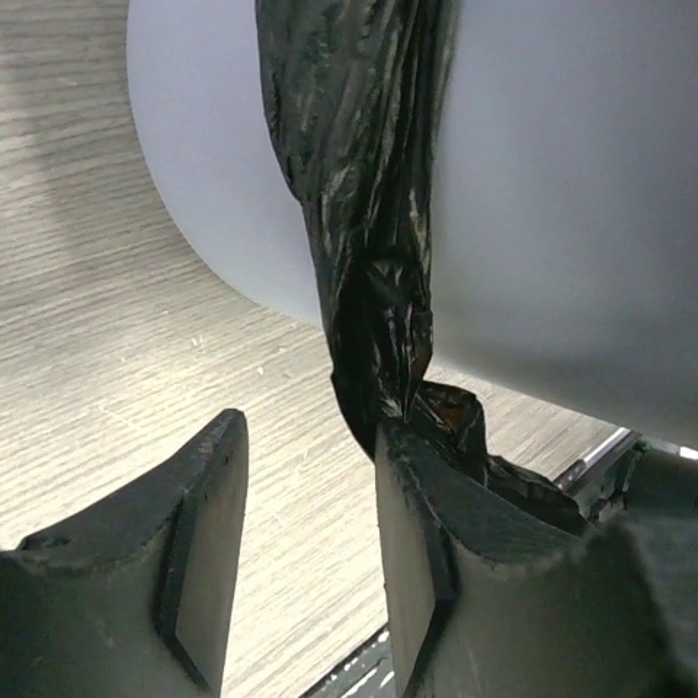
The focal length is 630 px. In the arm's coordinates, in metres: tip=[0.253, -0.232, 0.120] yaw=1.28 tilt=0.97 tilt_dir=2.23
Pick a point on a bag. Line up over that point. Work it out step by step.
Bag: at (365, 277)
Spot straight below the gripper: (127, 372)
Gap right in the picture ≈ -0.003 m
Gap up in the picture ≈ 0.036 m
Picture right, in the arm's axes = (cos(yaw), sin(yaw)) = (cos(1.28), sin(1.28)) = (0.287, 0.958)
Picture up, in the arm's axes = (-sin(yaw), cos(yaw)) = (-0.958, 0.287)
Move = gap right · picture right + gap up · picture up = -0.003 · (0.287, 0.958) + 0.036 · (-0.958, 0.287) = (-0.035, 0.007) m
Target = tip + move = (0.253, -0.232) + (-0.035, 0.007) = (0.218, -0.225) m
Distance to move = √((-0.035)² + 0.007²) = 0.036 m
Lined up to begin with (within 0.02 m)? 0.036 ≥ 0.02, so no
